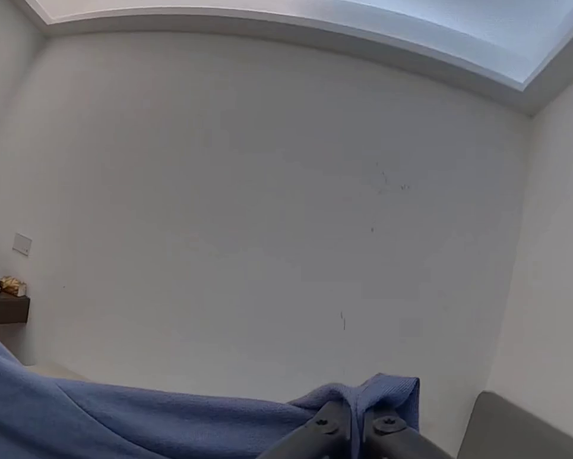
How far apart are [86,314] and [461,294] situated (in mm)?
1723

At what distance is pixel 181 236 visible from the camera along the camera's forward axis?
4.745ft

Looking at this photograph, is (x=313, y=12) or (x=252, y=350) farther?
(x=313, y=12)

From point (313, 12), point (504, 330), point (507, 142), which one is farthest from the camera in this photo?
point (313, 12)

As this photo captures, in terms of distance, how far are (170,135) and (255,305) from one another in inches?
35.21

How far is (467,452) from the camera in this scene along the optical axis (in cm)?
99.9

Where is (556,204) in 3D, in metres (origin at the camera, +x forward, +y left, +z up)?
(1.014, -1.029, 0.125)

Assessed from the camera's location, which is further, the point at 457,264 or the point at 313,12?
the point at 313,12

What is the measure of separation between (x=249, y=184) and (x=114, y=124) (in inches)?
33.75

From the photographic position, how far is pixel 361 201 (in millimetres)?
1374

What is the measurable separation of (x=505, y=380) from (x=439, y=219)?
28.65 inches

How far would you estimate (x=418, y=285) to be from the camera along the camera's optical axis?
50.33 inches

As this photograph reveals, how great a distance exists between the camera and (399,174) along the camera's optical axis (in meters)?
1.38

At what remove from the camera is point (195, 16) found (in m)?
1.53

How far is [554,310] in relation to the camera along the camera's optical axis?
858 millimetres

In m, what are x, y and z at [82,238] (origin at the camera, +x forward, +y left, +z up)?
(1.523, 1.028, -0.020)

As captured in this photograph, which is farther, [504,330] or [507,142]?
[507,142]

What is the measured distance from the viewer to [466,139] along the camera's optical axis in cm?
137.1

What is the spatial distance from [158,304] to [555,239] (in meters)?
1.64

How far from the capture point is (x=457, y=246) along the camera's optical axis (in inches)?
50.65

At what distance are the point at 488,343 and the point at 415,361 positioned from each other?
34.0cm

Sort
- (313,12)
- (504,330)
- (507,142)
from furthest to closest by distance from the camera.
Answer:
(313,12) → (507,142) → (504,330)

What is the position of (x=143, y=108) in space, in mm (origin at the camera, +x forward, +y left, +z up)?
(1610, 753, 620)
